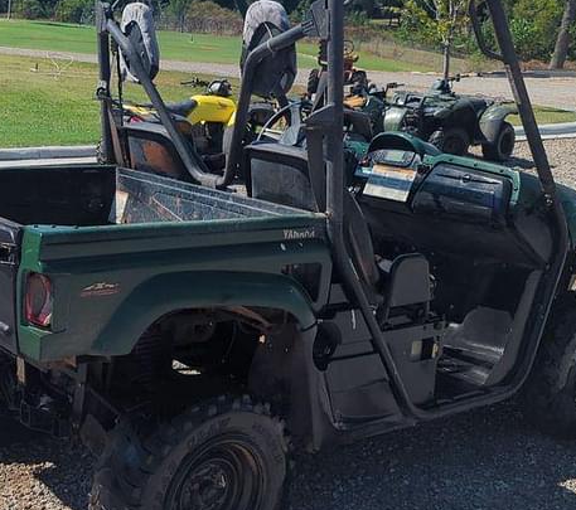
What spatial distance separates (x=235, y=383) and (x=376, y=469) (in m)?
1.14

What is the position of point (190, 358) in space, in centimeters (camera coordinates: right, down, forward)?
(-42, 45, 403)

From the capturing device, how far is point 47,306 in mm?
2793

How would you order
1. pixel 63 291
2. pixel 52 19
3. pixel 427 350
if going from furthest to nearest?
pixel 52 19, pixel 427 350, pixel 63 291

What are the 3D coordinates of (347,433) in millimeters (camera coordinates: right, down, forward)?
(237, 716, 3753)

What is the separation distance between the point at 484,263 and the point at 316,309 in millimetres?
1540

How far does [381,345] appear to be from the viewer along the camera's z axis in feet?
12.3

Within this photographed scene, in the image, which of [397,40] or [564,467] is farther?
[397,40]

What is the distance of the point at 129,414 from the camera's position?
128 inches

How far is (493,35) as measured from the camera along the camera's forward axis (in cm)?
437

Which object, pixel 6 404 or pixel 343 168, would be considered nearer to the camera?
pixel 343 168

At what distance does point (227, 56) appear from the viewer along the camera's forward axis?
38171mm

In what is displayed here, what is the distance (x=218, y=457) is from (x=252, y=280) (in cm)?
67

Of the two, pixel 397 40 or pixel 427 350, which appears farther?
pixel 397 40

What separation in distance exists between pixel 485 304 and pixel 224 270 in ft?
6.59

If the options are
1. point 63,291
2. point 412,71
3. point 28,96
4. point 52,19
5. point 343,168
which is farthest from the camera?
point 52,19

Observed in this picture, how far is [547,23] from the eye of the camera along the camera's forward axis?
155 ft

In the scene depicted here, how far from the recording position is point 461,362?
4.73 meters

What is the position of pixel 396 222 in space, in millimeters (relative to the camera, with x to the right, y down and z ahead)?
(554, -168, 4828)

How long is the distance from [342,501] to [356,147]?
2279 millimetres

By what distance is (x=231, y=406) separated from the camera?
10.8 feet

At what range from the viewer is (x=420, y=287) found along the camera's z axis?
4.05 metres

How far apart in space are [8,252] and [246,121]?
1255 millimetres
